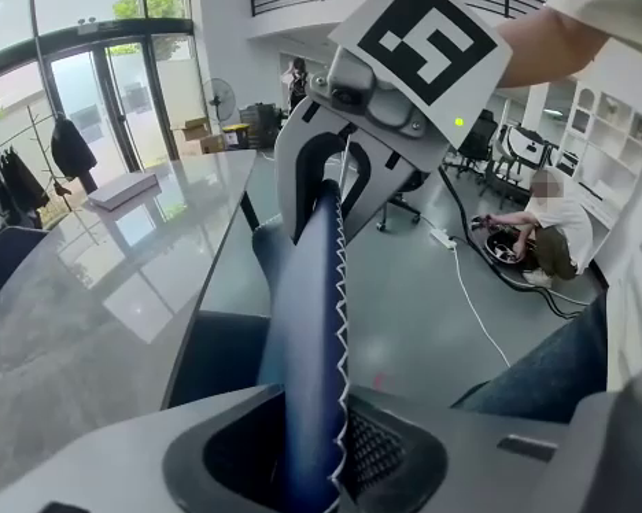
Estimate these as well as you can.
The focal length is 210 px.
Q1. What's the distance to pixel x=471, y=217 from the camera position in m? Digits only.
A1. 2.00

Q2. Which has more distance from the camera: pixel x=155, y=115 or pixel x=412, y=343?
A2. pixel x=155, y=115

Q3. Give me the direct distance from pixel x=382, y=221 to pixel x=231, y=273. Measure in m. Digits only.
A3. 1.25

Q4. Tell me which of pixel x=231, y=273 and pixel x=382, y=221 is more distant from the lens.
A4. pixel x=382, y=221

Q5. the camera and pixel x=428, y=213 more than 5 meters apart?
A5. No

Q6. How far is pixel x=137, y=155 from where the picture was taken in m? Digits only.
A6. 2.52

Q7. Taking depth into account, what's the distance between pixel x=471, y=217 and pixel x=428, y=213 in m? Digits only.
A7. 0.55

